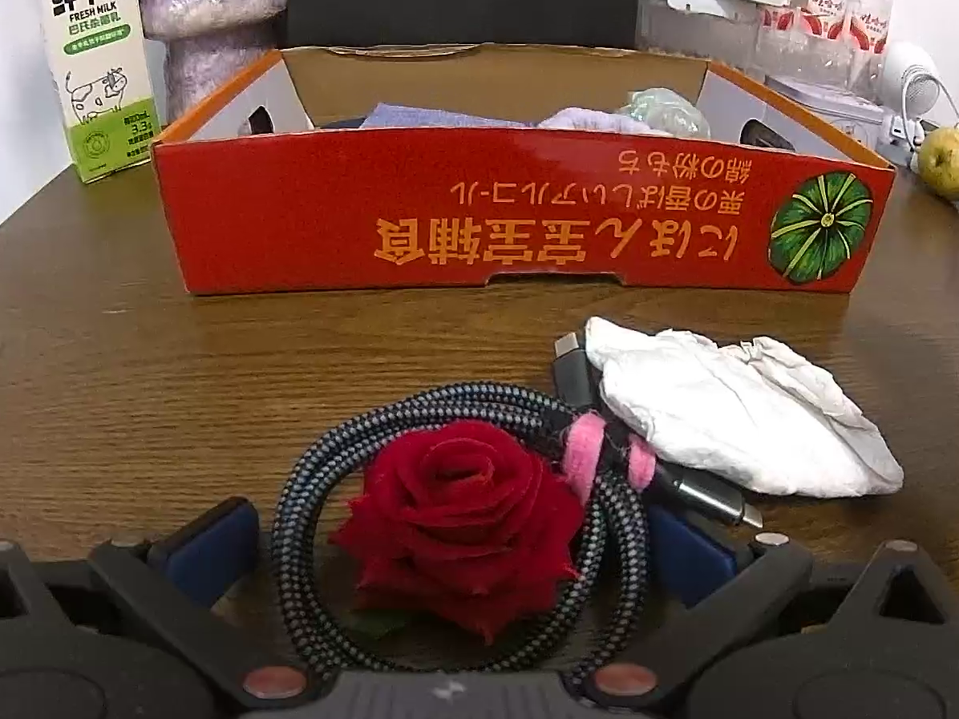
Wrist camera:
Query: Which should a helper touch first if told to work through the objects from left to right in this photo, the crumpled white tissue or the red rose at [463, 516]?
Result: The red rose.
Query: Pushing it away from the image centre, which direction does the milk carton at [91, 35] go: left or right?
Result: Left.
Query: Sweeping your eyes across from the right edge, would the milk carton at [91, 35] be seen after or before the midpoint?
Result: After.
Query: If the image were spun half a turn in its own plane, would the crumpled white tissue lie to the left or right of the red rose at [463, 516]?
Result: Left.
